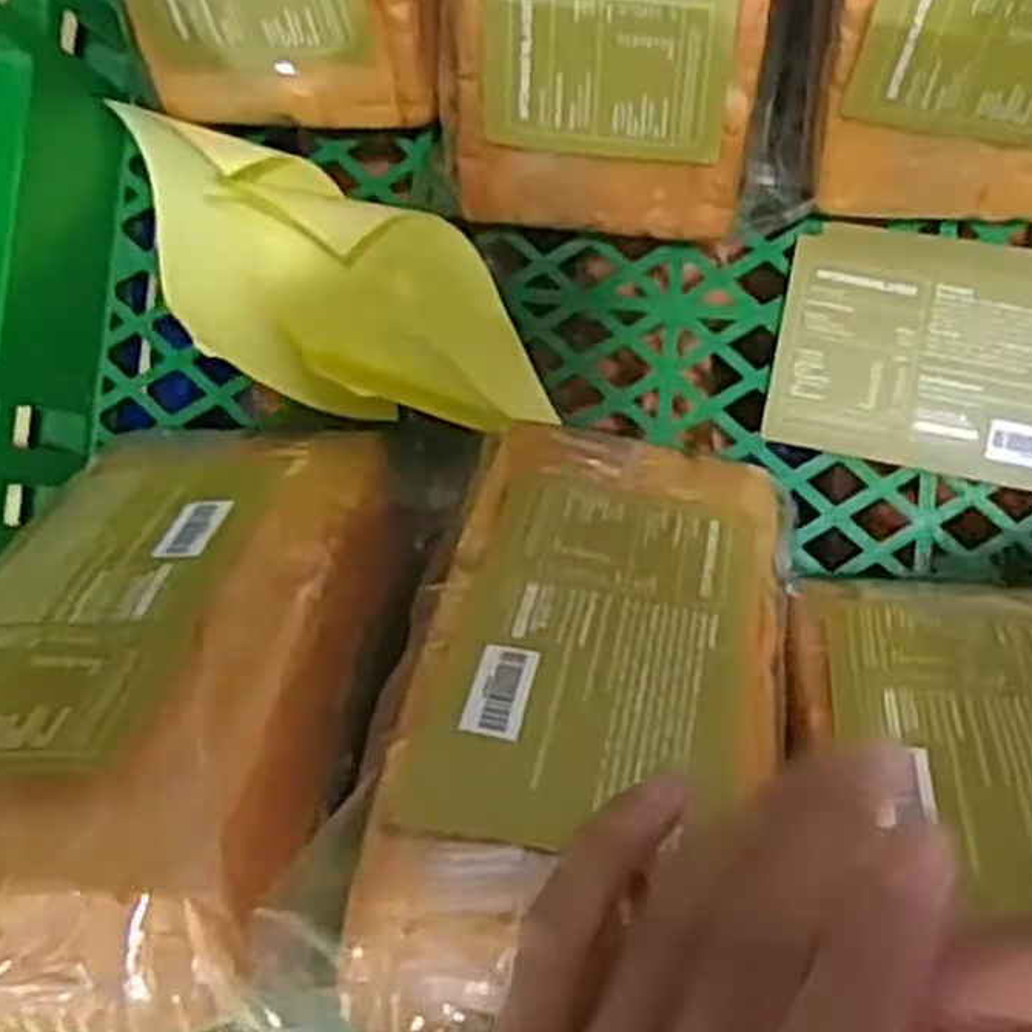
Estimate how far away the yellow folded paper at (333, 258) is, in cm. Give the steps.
Edges: (114, 105), (558, 422)
Actual span ≈ 18.4 cm
Apparent span = sqrt((558 - 114)^2 + (422 - 105)^2) = 546 px
Focal length ≈ 1240 px
Distance from the camera = focal length * actual span / apparent span = 1240 * 18.4 / 546 = 41.8 cm
